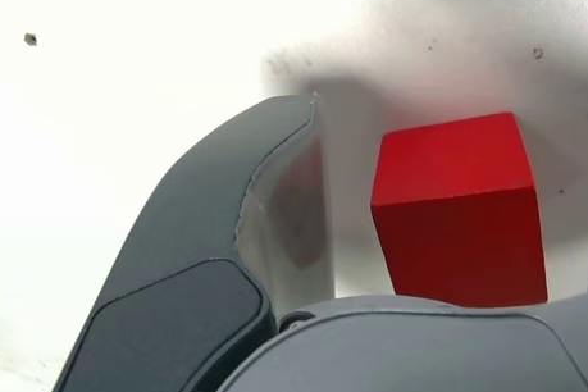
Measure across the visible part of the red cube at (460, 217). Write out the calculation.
Real span ≈ 3.9 cm
Edge pixels: (378, 232), (536, 205)
Apparent span = √((536 - 378)² + (232 - 205)²) = 160 px
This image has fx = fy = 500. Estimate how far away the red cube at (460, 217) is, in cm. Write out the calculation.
Depth = focal length × real span / apparent span = 500 × 3.9 / 160 = 12.2 cm
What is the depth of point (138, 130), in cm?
17.8
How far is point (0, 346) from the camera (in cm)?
27.0
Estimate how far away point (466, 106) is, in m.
0.15
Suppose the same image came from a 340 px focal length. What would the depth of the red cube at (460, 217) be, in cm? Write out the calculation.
Depth = focal length × real span / apparent span = 340 × 3.9 / 160 = 8.3 cm
